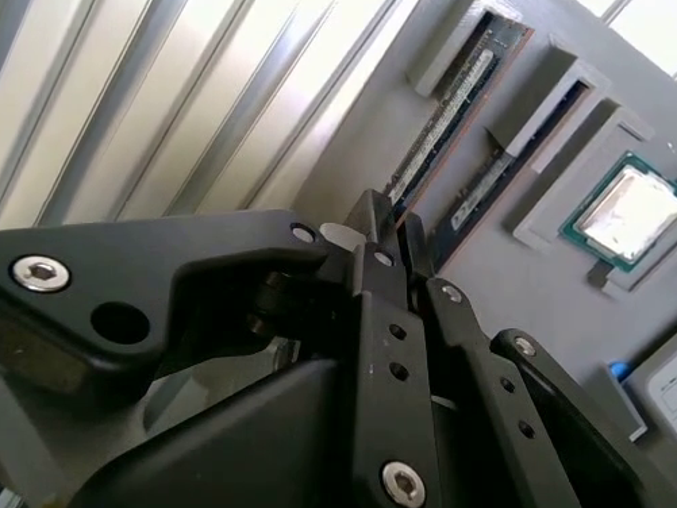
width of the square silver processor in scene (centimetres):
3.2
